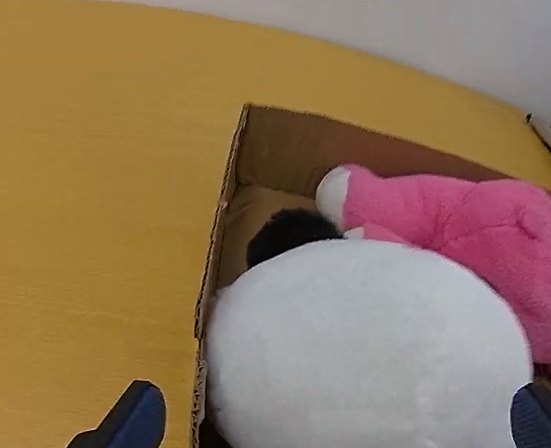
### What's the z-distance of the yellow wood-grain counter near column 4, row 209 from the camera?
Maybe 0.312 meters.

### dist point column 203, row 317 to point column 393, row 160?
About 0.237 meters apart.

